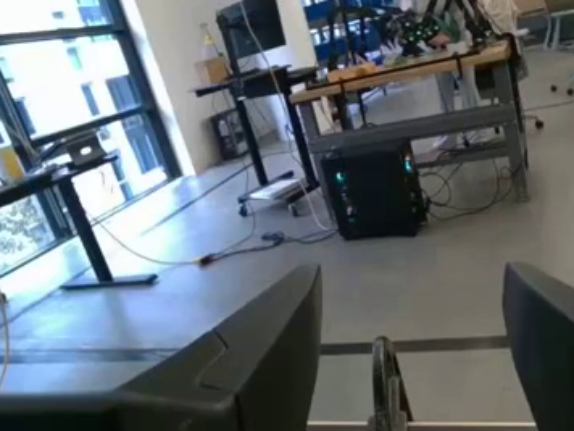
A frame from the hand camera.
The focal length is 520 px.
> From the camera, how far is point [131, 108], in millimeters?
5284 mm.
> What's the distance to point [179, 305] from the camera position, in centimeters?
276.8 cm.
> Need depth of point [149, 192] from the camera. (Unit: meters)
5.341 m.
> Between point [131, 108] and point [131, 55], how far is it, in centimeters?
51.1 cm.
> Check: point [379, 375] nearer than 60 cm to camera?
Yes.
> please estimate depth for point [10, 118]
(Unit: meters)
4.301 m.
